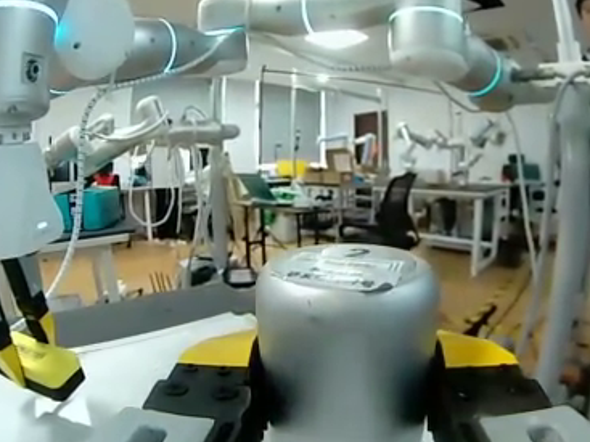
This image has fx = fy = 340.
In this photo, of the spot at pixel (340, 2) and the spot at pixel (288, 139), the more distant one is the spot at pixel (288, 139).
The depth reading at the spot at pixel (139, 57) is 1.3 feet.
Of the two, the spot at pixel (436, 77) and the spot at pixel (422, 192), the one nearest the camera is the spot at pixel (436, 77).
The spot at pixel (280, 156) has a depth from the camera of 16.4 feet.
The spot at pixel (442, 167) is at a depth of 12.2 feet.
